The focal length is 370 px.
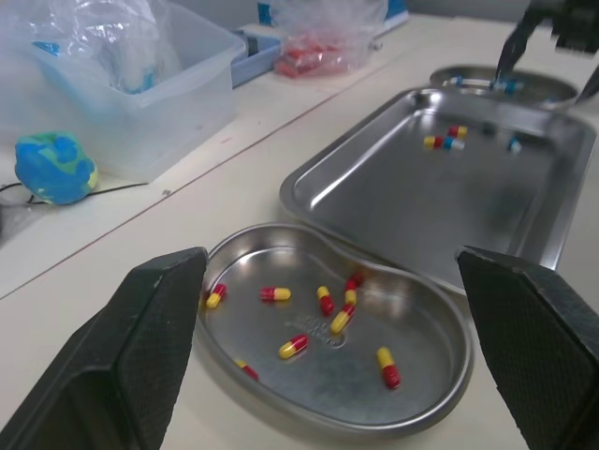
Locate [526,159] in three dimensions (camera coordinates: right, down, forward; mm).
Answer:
(227, -66, 365)

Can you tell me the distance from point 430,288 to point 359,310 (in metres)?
0.046

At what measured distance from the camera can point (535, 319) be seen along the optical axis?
6.8 cm

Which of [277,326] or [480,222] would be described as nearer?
[277,326]

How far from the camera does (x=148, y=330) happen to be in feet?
0.211

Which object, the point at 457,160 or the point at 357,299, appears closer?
the point at 357,299

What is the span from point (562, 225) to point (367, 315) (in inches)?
6.26

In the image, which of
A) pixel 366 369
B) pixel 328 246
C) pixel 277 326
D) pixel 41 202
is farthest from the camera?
pixel 41 202

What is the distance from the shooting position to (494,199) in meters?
0.321

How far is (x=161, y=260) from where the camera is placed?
3.27 inches

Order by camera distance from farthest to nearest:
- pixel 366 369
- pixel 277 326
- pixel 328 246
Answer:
pixel 328 246 → pixel 277 326 → pixel 366 369

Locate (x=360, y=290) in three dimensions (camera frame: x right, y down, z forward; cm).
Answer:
(4.1, 4.3, 25.1)

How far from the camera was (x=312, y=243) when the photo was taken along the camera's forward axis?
276 mm

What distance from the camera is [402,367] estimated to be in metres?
0.208

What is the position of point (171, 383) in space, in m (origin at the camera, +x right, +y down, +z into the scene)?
(-0.026, 0.032, 0.074)

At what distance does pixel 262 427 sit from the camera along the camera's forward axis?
0.611 feet

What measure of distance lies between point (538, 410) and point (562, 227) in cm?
24.3

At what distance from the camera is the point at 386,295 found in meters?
0.245

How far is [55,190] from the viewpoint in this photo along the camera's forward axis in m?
0.320

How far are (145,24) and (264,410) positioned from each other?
1.229ft

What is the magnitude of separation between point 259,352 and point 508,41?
1.430 ft

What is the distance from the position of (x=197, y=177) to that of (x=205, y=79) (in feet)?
0.364
